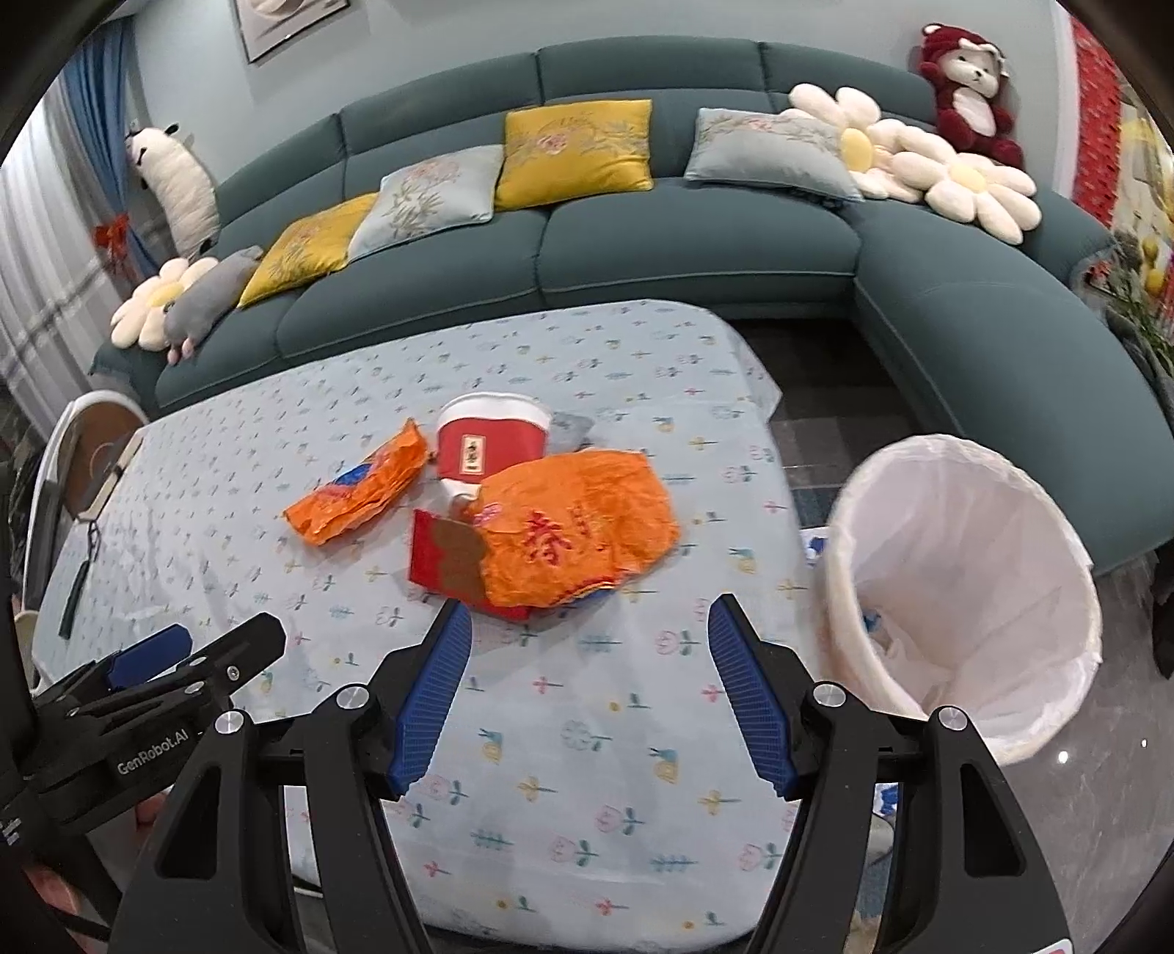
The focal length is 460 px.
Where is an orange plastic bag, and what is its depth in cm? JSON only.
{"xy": [564, 525], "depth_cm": 26.3}
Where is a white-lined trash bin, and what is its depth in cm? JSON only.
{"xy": [960, 591], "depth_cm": 32.8}
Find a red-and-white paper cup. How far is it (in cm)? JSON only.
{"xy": [491, 432], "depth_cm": 30.4}
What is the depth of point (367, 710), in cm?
7.0
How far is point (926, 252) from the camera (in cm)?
62.9
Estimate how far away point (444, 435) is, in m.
0.303
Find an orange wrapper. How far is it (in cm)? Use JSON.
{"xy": [365, 492], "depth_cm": 34.9}
